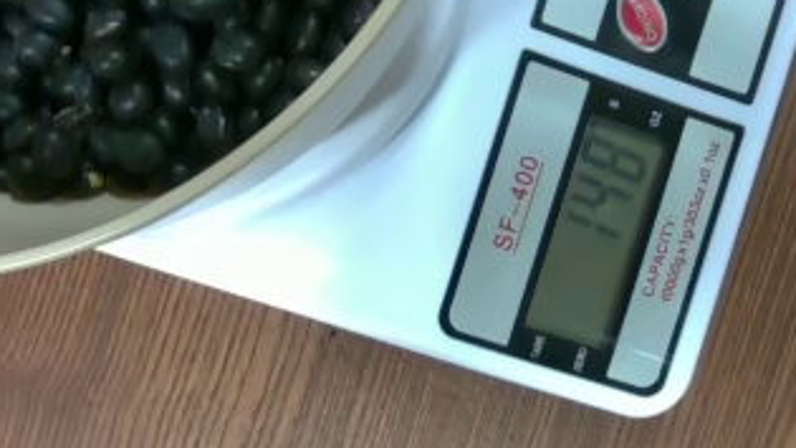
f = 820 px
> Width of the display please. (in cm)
The estimated width of the display is 2.0 centimetres.
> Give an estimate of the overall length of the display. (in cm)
In the real world, the longest dimension of the display is about 5.0 centimetres.
